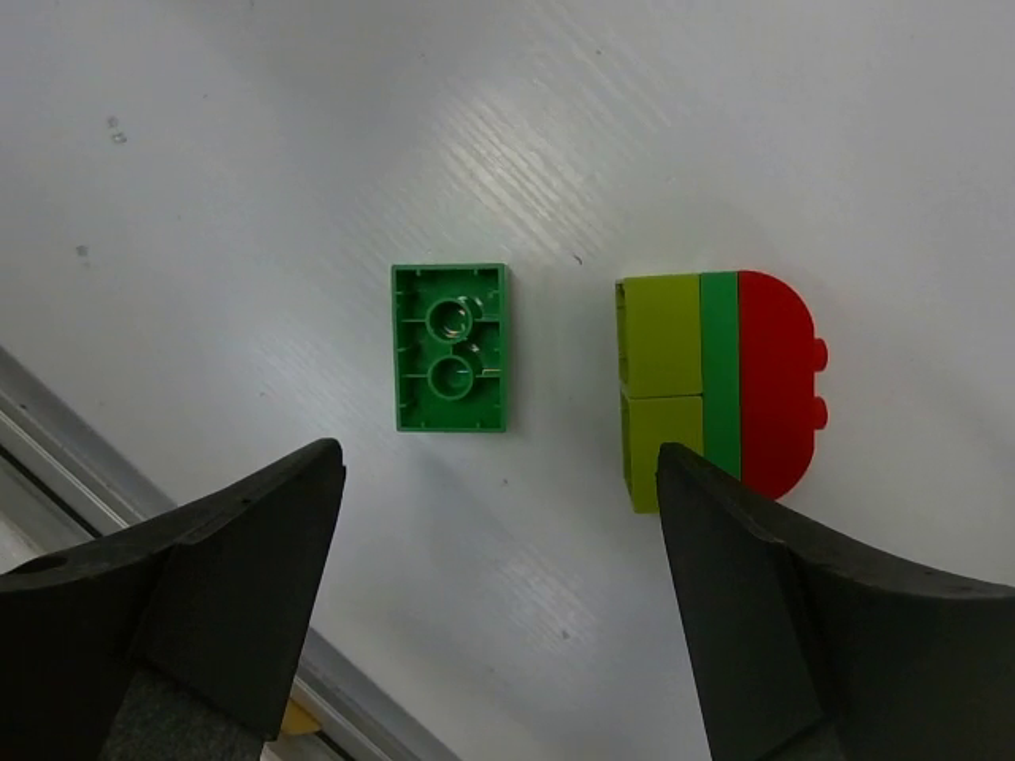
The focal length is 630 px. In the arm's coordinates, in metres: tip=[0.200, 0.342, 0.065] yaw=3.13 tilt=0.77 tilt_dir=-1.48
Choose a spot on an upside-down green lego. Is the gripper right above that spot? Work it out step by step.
Upside-down green lego: at (452, 347)
Spot straight below the gripper: (519, 419)
Error right in the picture: about -0.017 m
Error up in the picture: about 0.024 m
Picture right, in the arm's axes = (cos(yaw), sin(yaw)) = (cos(3.13), sin(3.13)) = (-1.000, 0.012)
Picture up, in the arm's axes = (-sin(yaw), cos(yaw)) = (-0.012, -1.000)
Move = error right * picture right + error up * picture up = -0.017 * (-1.000, 0.012) + 0.024 * (-0.012, -1.000) = (0.017, -0.024) m
New position = tip + move = (0.200, 0.342) + (0.017, -0.024) = (0.217, 0.318) m
Length of the move = sqrt(0.017^2 + (-0.024)^2) = 0.029 m
Lined up (within 0.02 m)? 0.029 >= 0.02, so no
